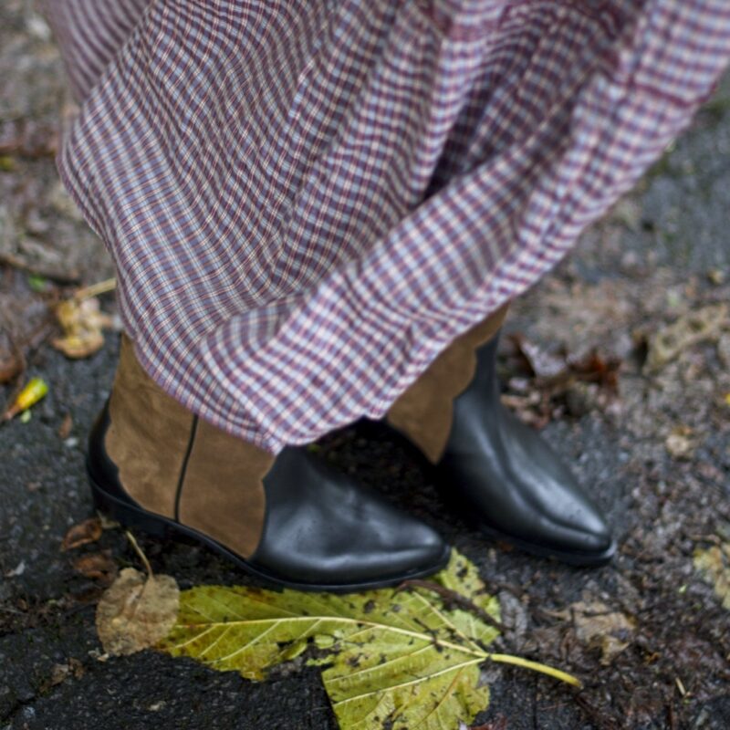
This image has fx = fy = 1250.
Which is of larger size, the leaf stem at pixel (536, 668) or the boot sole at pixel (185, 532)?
The boot sole.
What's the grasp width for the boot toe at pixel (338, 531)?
0.082 m.
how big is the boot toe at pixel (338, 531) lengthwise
0.135 m.
